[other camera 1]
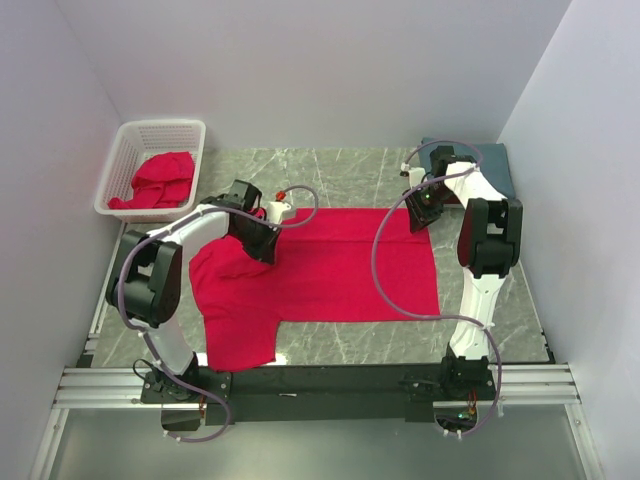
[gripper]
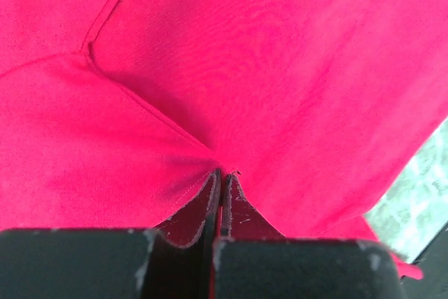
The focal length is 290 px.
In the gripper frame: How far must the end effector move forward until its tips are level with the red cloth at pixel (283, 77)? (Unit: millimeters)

~68 millimeters

